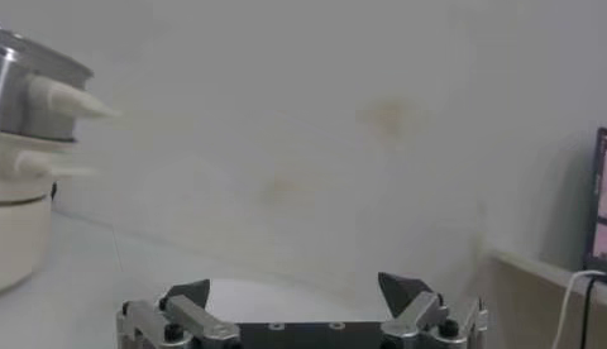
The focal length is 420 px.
How far from the camera would you say the spot at (531, 137) is?
1) 75 centimeters 2) 277 centimeters 3) 532 centimeters 4) 145 centimeters
Answer: 1
For this image, determine the depth of the spot at (162, 152).
1) 70 centimeters 2) 32 centimeters
Answer: 1
depth of the spot at (340, 128)
1) 126 centimeters 2) 72 centimeters
Answer: 2
Where along the depth axis is the spot at (142, 144), counting from the camera?
1) 69 centimeters 2) 184 centimeters 3) 113 centimeters
Answer: 1
